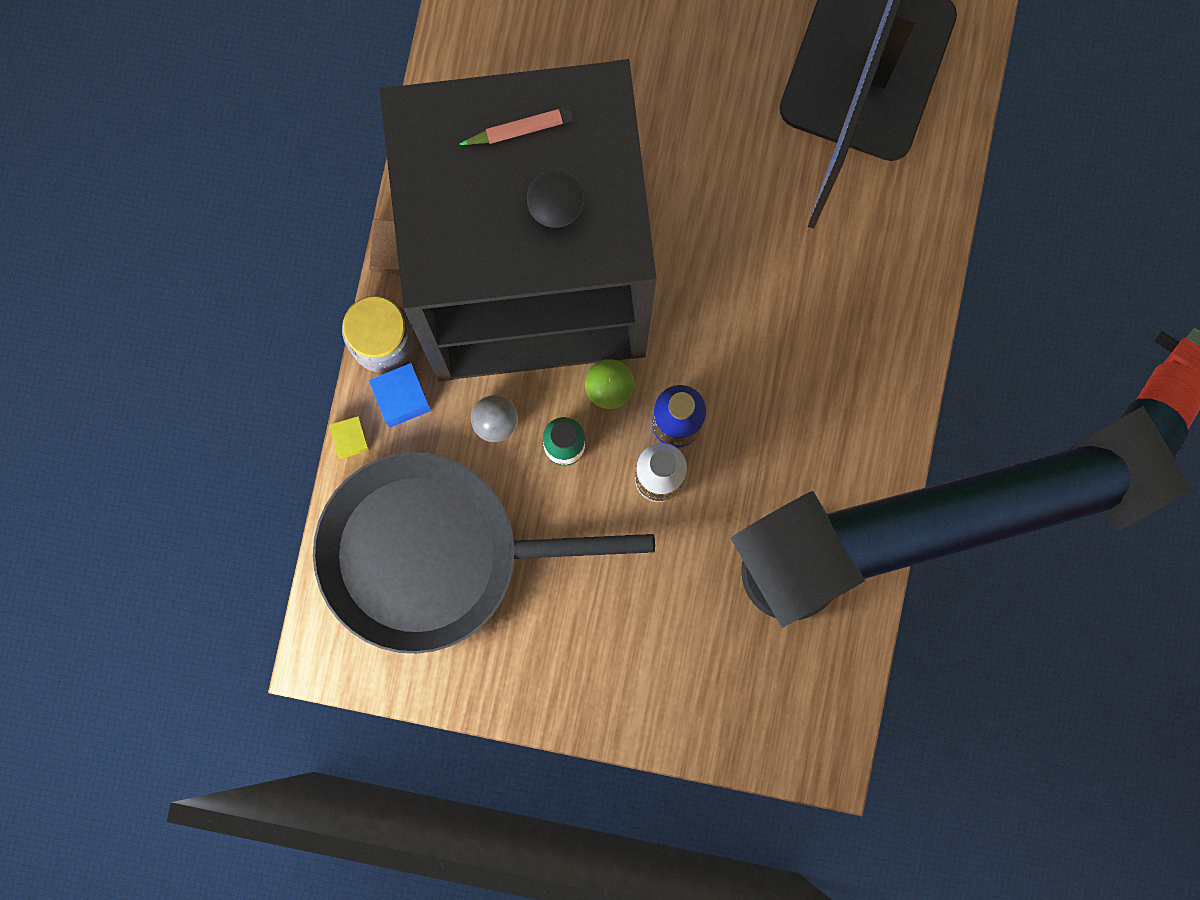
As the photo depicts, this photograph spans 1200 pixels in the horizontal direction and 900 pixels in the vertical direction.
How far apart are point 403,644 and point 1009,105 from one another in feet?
4.749

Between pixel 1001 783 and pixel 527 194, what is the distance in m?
1.570

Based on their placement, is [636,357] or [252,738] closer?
[636,357]

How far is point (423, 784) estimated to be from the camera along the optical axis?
344.8cm

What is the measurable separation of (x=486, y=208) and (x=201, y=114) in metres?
1.405

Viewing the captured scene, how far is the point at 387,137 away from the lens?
7.528ft

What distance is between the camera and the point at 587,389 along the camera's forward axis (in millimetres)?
2740

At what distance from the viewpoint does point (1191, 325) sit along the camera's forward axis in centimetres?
353.0

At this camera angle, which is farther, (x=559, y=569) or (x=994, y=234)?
(x=994, y=234)

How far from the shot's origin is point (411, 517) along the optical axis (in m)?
2.756

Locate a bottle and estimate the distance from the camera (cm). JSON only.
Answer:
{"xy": [660, 472], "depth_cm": 259.4}

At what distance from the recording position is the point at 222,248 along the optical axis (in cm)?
354.1

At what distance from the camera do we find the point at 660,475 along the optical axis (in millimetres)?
2593

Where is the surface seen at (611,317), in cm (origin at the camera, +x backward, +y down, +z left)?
(-252.3, -14.7, -1.3)

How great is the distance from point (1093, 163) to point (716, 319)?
3.394ft

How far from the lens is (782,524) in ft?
6.903

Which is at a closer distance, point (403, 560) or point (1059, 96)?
point (403, 560)

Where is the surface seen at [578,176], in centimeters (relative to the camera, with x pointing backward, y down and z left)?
(-229.1, -27.5, 2.2)
